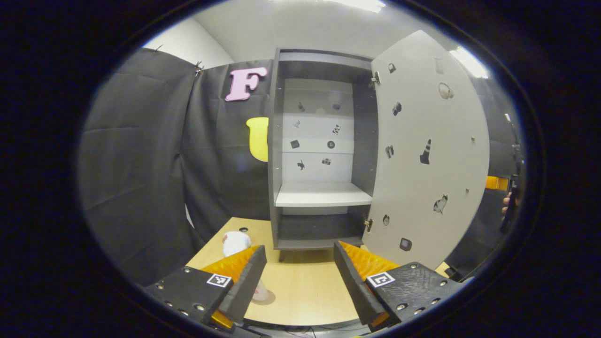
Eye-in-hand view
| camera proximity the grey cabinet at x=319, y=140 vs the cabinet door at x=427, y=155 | The cabinet door |
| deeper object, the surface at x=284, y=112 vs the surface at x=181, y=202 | The surface at x=181, y=202 |
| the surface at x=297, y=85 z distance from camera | 682 mm |
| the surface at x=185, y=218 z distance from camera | 832 mm |
